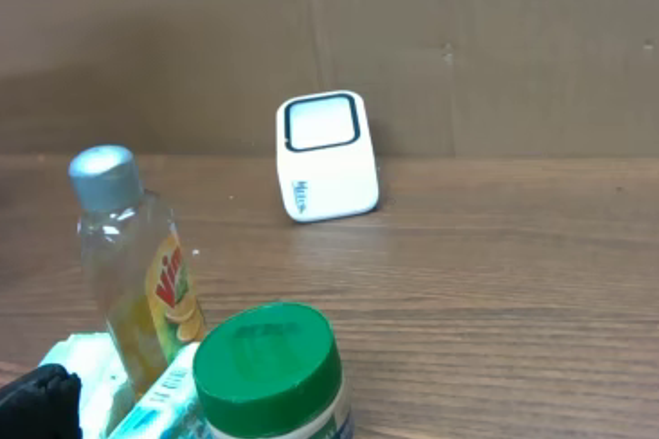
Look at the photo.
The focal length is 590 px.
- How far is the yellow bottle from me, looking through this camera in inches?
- about 12.1 inches
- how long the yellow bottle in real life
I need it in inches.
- about 5.0 inches
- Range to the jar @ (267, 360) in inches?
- about 10.3 inches
